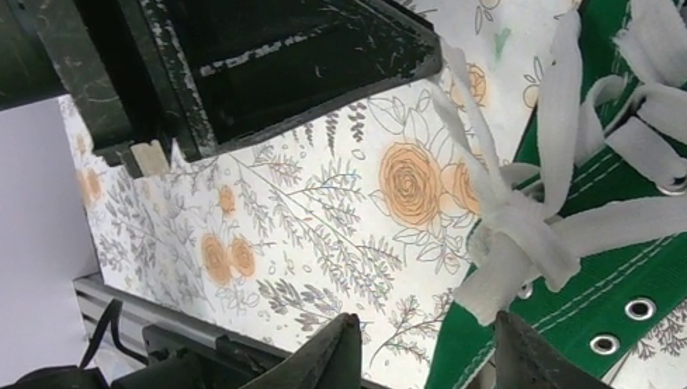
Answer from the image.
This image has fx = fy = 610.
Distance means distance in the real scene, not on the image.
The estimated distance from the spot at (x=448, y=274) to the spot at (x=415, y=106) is 7.8 cm.
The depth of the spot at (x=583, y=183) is 14.7 cm.
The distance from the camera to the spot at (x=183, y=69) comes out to 16.9 cm.
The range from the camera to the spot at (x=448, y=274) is 27.5 cm.
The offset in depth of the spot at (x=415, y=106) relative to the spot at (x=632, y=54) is 13.3 cm.
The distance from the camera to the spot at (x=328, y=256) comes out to 34.5 cm.
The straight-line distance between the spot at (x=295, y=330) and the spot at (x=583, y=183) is 27.4 cm.
